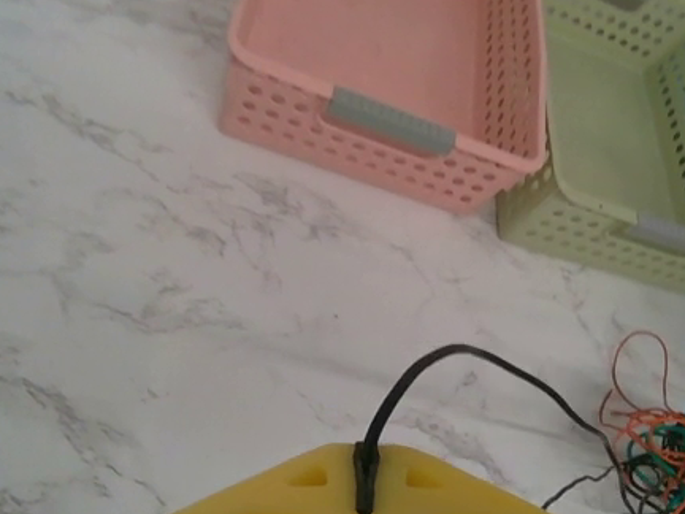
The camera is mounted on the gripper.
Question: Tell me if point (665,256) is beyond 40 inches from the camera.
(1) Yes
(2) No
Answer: (2)

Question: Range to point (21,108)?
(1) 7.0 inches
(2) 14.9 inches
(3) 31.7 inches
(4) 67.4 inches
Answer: (2)

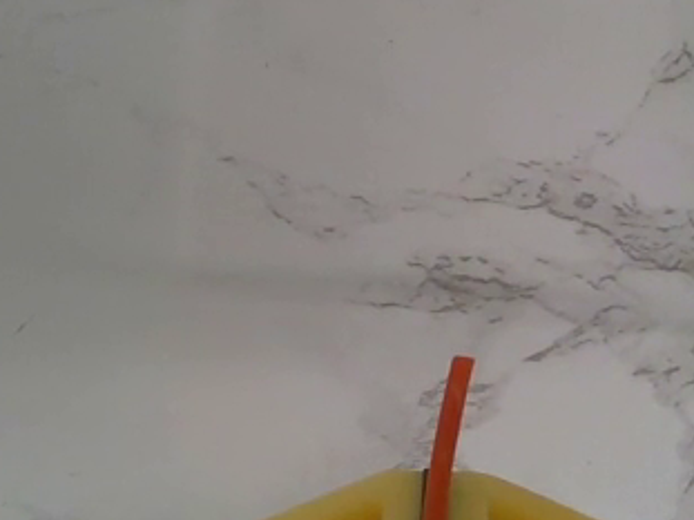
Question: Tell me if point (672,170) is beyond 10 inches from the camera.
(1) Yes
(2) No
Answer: (2)

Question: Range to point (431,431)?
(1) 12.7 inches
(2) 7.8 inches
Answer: (2)

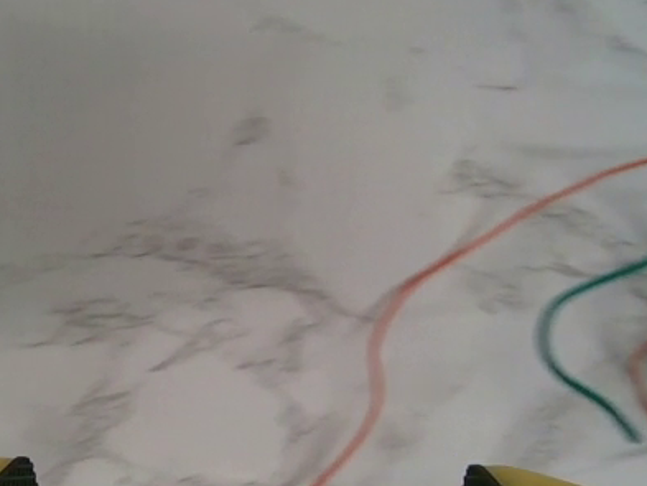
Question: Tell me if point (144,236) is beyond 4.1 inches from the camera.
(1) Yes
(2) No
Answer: (1)

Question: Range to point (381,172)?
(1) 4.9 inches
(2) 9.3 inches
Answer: (2)

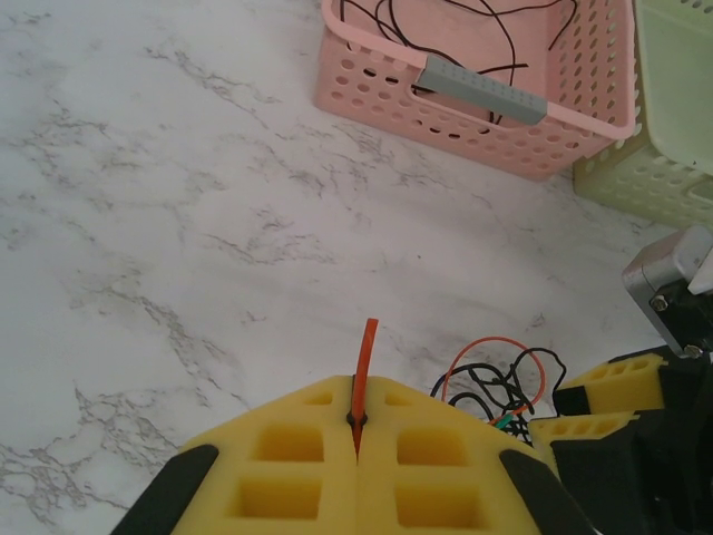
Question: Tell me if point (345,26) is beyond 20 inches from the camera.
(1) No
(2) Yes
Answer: (1)

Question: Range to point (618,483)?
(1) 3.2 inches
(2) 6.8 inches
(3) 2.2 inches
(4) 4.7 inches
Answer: (2)

